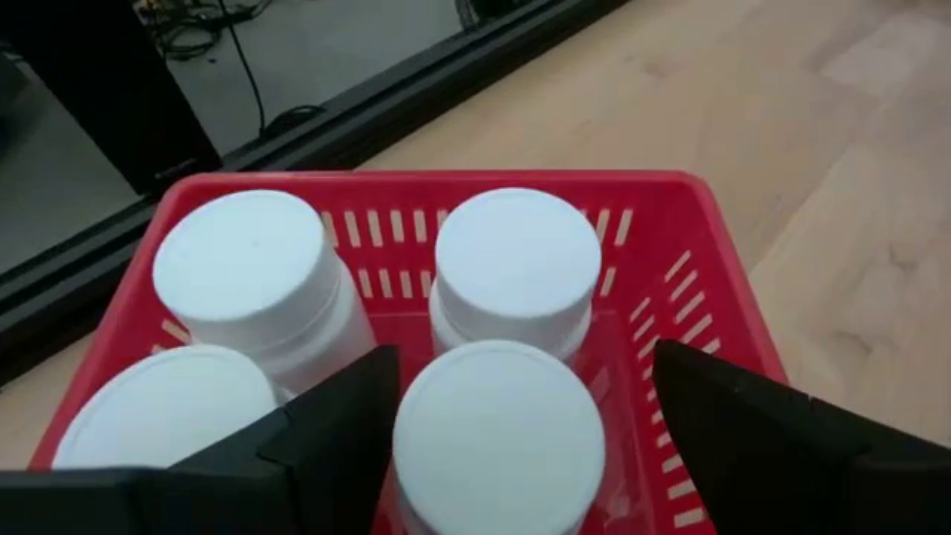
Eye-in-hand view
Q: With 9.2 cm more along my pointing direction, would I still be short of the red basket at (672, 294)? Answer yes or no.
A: No.
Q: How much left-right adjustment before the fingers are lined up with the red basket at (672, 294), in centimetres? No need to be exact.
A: Right 5 cm.
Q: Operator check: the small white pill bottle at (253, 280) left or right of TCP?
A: Left.
